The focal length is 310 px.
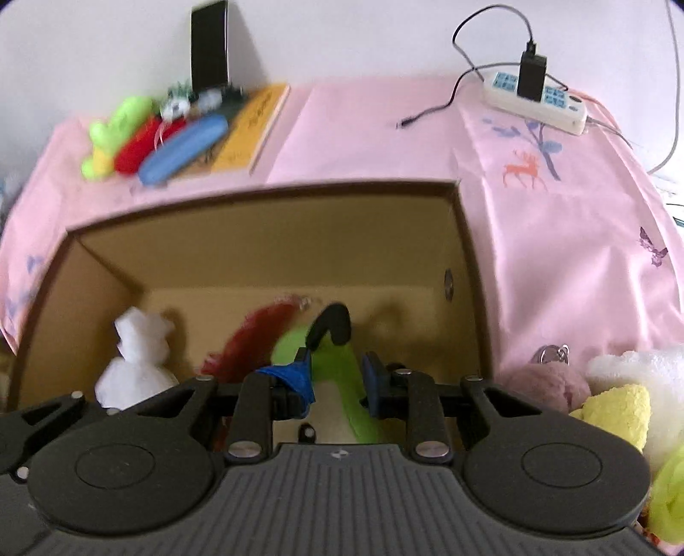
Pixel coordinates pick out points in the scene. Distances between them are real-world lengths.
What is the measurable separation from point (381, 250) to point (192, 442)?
17.8 centimetres

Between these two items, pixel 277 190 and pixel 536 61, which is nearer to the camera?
pixel 277 190

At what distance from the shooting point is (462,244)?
0.147 meters

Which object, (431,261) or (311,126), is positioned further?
(311,126)

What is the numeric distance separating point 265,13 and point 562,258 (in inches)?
20.40

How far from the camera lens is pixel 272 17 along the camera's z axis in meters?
0.362

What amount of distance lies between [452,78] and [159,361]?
0.551 m

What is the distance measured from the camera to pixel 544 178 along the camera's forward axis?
0.295 meters

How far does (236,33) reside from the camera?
384 millimetres

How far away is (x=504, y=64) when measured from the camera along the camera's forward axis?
14.90 inches

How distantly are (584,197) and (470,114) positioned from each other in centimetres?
19.3

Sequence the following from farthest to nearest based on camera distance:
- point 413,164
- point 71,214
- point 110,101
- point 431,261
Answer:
point 110,101 > point 71,214 > point 413,164 > point 431,261

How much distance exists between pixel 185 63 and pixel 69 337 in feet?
1.609

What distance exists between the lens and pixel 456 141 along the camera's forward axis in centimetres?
34.1

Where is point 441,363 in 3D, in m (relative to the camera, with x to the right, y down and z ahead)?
(0.071, 0.060, 0.211)

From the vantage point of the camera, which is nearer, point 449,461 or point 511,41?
point 449,461

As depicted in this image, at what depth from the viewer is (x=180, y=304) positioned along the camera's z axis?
0.272 metres

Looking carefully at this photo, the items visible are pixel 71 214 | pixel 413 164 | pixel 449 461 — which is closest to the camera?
pixel 449 461

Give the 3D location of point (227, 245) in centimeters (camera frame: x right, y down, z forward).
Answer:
(-8.3, -2.4, 22.2)

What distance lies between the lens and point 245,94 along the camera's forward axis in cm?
46.1

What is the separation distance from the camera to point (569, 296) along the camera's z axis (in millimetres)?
218

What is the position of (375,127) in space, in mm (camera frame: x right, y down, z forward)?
(44, -195, 378)

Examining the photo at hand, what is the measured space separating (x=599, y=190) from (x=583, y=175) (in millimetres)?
28
